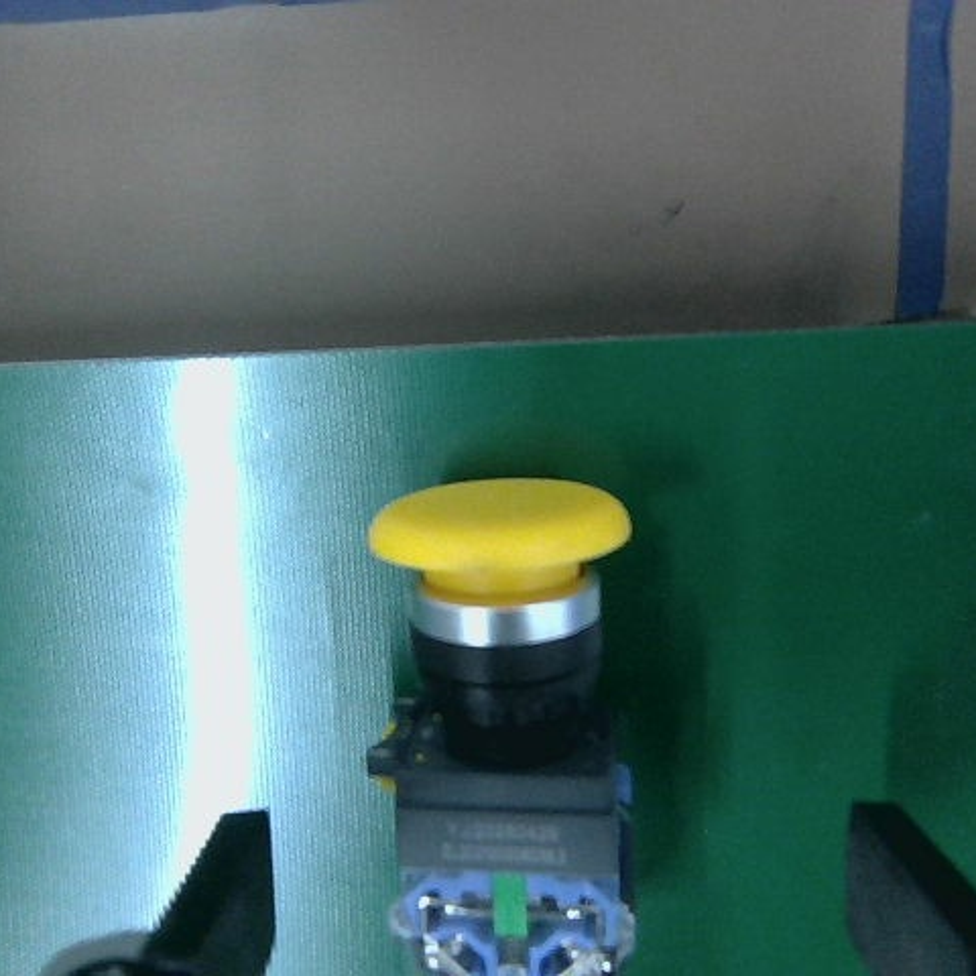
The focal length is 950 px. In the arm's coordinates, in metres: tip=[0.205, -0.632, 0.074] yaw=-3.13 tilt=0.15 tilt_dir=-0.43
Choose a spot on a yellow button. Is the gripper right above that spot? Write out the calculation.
Yellow button: at (501, 539)
Going straight down, the gripper lands at: (553, 828)
Gap right in the picture: about -0.005 m
Gap up in the picture: about 0.051 m
Picture right, in the arm's axes = (cos(yaw), sin(yaw)) = (cos(-3.13), sin(-3.13)) = (-1.000, -0.012)
Picture up, in the arm's axes = (-sin(yaw), cos(yaw)) = (0.012, -1.000)
Move = gap right * picture right + gap up * picture up = -0.005 * (-1.000, -0.012) + 0.051 * (0.012, -1.000) = (0.006, -0.051) m
Target = tip + move = (0.205, -0.632) + (0.006, -0.051) = (0.211, -0.683) m
Length of the move = sqrt(0.006^2 + (-0.051)^2) = 0.051 m
Lined up (within 0.02 m)? 0.051 >= 0.02, so no
